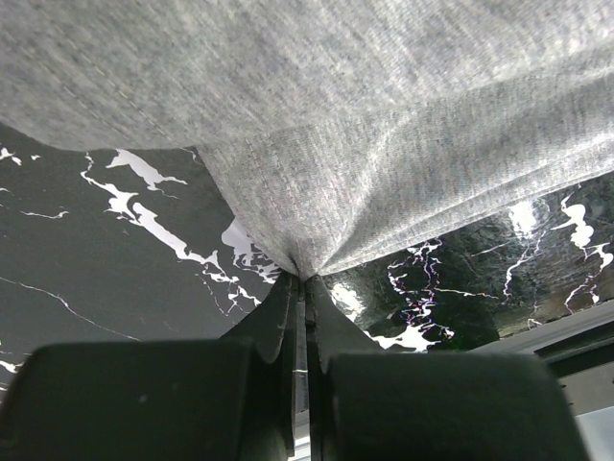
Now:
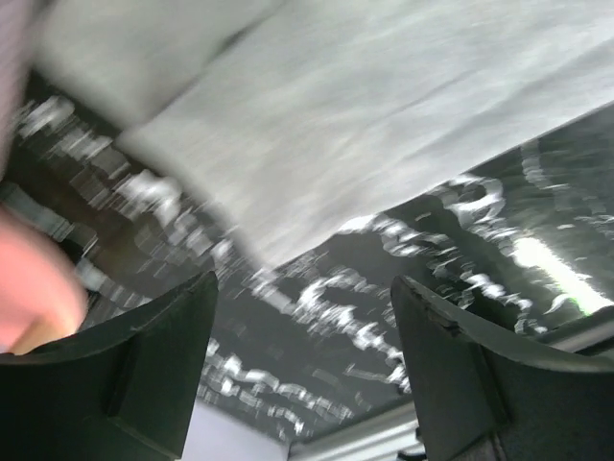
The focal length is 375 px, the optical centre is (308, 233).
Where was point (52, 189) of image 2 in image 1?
out of view
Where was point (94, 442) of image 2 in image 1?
on the gripper
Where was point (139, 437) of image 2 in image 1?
on the gripper
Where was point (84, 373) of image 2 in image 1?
on the gripper
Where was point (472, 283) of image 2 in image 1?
[569, 219]
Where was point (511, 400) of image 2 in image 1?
on the gripper
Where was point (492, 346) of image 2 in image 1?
on the gripper
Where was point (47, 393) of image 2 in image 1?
on the gripper
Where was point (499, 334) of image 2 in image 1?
on the gripper
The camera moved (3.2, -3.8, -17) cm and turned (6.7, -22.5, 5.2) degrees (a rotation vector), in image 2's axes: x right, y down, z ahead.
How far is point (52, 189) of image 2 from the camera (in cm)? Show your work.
Match in image 1: out of view, so can't triangulate
Depth by eye ≈ 26.8 cm
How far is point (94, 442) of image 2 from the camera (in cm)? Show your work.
Match in image 1: it moves with the camera, so can't triangulate
Depth by eye ≈ 6.8 cm
